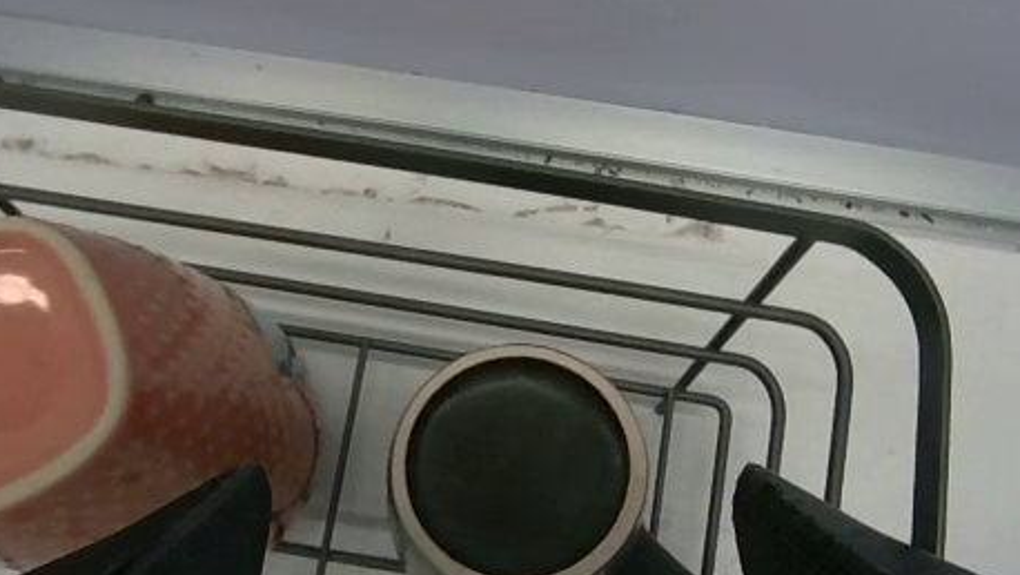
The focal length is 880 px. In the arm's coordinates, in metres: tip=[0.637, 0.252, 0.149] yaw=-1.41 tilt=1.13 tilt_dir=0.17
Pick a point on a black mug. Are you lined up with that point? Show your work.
Black mug: pixel (517, 475)
Going straight down, the gripper lands at: (497, 483)
Error right in the image: about 0.003 m
Error up in the image: about 0.001 m
Image right, in the arm's axes = (cos(yaw), sin(yaw)) = (cos(-1.41), sin(-1.41)) = (0.160, -0.987)
Image up, in the arm's axes = (-sin(yaw), cos(yaw)) = (0.987, 0.160)
Move = error right * image right + error up * image up = 0.003 * (0.160, -0.987) + 0.001 * (0.987, 0.160) = (0.001, -0.003) m
Goal = tip + move = (0.637, 0.252) + (0.001, -0.003) = (0.638, 0.249) m
Distance to move = sqrt(0.001^2 + (-0.003)^2) = 0.003 m
Lined up (within 0.02 m)? 0.003 < 0.02, so yes
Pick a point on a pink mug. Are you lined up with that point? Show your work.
Pink mug: pixel (32, 382)
Going straight down, the gripper lands at: (497, 483)
Error right in the image: about -0.081 m
Error up in the image: about 0.014 m
Image right, in the arm's axes = (cos(yaw), sin(yaw)) = (cos(-1.41), sin(-1.41)) = (0.160, -0.987)
Image up, in the arm's axes = (-sin(yaw), cos(yaw)) = (0.987, 0.160)
Move = error right * image right + error up * image up = -0.081 * (0.160, -0.987) + 0.014 * (0.987, 0.160) = (0.001, 0.082) m
Goal = tip + move = (0.637, 0.252) + (0.001, 0.082) = (0.638, 0.334) m
Distance to move = sqrt(0.001^2 + 0.082^2) = 0.082 m
Lined up (within 0.02 m)? 0.082 >= 0.02, so no
